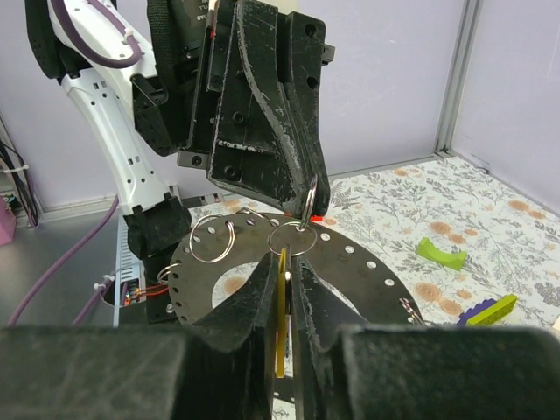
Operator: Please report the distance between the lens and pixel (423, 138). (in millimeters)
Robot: roughly 1033 millimeters
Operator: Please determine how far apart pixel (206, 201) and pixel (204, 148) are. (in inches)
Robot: roughly 25.1 inches
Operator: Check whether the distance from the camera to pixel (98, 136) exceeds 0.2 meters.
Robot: yes
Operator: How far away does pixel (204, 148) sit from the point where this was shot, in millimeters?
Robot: roughly 225 millimeters
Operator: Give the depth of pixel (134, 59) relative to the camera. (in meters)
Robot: roughly 0.367 meters
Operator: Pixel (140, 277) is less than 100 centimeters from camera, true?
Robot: yes
